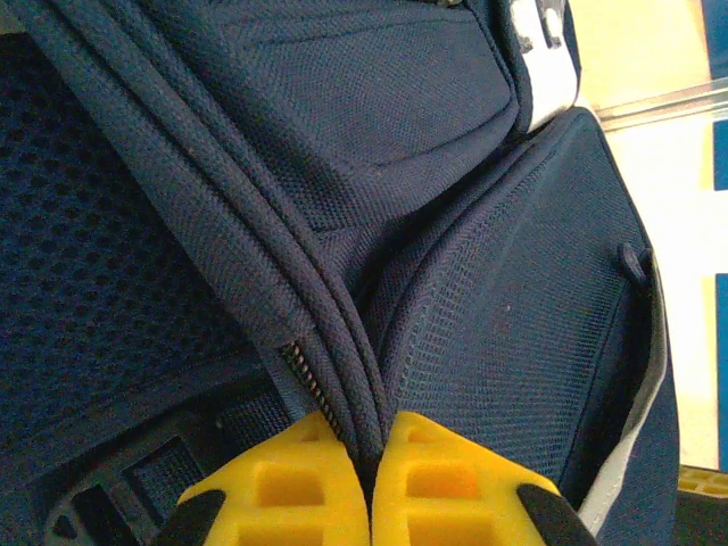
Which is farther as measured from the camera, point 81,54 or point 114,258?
point 114,258

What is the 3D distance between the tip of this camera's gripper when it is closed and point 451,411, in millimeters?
36

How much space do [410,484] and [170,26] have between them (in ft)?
0.258

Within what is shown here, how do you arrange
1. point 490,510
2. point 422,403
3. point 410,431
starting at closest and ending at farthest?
point 490,510, point 410,431, point 422,403

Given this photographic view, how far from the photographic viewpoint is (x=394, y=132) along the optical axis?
105 mm

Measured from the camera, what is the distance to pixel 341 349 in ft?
0.241

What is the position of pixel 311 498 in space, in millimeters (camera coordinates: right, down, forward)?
(-8, 34, 67)

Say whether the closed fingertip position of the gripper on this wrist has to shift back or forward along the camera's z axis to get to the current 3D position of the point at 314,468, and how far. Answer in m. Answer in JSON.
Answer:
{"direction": "back", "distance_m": 0.023}

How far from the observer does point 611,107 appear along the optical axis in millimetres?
655

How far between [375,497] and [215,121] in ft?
0.196

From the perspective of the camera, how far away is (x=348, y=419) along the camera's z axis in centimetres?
7.5

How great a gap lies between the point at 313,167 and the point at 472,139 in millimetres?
70

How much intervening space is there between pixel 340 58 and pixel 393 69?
1.9cm

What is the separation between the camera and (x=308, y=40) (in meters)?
0.089

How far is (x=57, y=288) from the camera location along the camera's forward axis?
80 mm

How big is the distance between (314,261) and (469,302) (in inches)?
2.66

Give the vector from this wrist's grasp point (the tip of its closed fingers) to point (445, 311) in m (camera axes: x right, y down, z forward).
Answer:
(0.020, -0.025, 0.024)

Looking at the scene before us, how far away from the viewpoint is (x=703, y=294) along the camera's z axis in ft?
1.901

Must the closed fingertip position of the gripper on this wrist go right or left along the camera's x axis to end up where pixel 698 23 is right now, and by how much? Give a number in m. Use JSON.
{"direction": "right", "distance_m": 0.364}

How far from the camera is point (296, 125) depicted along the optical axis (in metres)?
0.080

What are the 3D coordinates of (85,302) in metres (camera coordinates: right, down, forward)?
(-0.052, 0.006, 0.083)

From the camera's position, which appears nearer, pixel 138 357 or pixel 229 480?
pixel 229 480

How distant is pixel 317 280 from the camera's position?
7.2 centimetres

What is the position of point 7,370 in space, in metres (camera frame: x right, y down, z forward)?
(-0.061, 0.017, 0.076)

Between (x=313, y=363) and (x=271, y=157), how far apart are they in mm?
37

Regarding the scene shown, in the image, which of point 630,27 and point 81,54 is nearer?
point 81,54

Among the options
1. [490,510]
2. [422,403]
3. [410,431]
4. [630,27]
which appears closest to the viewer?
[490,510]
